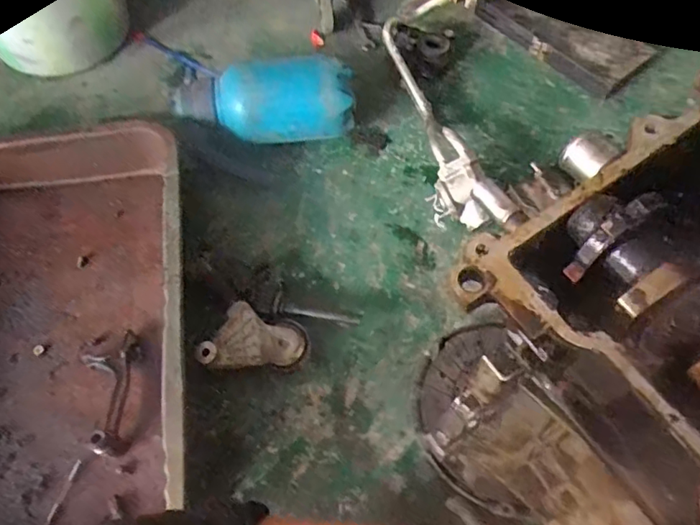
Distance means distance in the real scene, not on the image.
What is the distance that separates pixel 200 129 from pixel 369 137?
289 mm

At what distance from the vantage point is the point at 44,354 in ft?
2.645

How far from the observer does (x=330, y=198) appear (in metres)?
0.934

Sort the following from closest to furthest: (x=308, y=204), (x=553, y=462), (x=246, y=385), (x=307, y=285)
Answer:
(x=553, y=462)
(x=246, y=385)
(x=307, y=285)
(x=308, y=204)

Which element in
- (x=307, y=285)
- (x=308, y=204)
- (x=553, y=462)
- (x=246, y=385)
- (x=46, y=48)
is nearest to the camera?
(x=553, y=462)

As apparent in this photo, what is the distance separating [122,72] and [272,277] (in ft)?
1.836

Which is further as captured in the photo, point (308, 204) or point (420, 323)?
point (308, 204)

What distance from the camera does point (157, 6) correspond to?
1087 mm

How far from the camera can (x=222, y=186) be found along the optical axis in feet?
2.968

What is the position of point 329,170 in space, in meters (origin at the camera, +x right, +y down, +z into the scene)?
(-0.035, -0.157, 0.962)

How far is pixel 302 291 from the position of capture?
2.700 feet

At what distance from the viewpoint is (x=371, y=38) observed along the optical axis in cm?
110.0

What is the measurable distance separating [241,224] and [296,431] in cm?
33.4

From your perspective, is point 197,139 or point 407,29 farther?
point 407,29

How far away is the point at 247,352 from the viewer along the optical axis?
0.755 metres

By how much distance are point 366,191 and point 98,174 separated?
1.376 feet

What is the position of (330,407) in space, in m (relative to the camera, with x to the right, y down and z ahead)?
(-0.027, 0.195, 0.753)

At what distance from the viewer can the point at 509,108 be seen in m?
1.018

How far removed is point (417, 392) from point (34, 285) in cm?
53.1

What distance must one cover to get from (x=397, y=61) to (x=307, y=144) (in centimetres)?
20.9

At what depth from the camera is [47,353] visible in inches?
31.80

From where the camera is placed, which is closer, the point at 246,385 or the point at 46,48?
the point at 246,385

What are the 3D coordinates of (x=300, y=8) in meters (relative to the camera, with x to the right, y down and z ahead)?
(-0.104, -0.530, 1.171)
